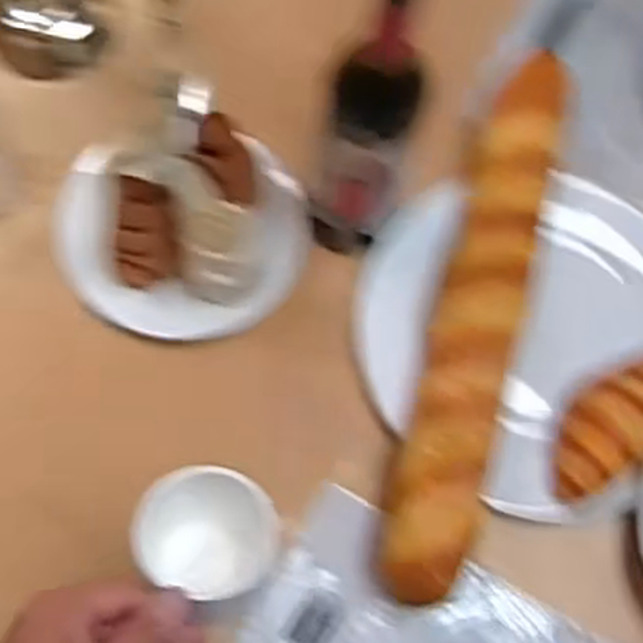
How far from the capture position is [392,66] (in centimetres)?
63.8

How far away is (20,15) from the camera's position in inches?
35.12

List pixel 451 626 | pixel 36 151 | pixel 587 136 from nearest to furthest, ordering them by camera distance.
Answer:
pixel 451 626 < pixel 36 151 < pixel 587 136

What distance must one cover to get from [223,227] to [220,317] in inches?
3.42

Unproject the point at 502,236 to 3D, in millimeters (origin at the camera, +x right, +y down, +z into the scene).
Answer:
(142, -66, 806)

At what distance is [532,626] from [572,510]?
9.0 centimetres

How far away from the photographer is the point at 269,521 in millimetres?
565

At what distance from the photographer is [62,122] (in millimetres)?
842

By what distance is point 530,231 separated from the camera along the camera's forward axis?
0.812 meters

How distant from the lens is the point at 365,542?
2.491 ft

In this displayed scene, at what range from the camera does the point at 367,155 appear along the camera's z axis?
0.713m

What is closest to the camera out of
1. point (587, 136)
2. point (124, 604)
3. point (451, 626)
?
point (124, 604)

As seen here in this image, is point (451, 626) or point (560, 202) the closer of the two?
point (451, 626)

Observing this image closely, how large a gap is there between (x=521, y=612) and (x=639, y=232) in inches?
12.40

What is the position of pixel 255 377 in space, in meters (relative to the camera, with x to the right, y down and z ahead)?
(-0.051, 0.044, 0.796)

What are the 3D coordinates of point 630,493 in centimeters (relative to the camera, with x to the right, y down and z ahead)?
(22.9, 12.8, 76.5)

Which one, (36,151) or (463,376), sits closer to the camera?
(463,376)

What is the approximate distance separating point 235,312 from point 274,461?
0.395 feet

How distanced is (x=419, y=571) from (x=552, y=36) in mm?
524

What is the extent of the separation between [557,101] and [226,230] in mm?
303

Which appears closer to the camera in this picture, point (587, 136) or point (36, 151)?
point (36, 151)

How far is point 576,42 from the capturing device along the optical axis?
3.288 feet

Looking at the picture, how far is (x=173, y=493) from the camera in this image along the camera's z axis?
0.558 metres
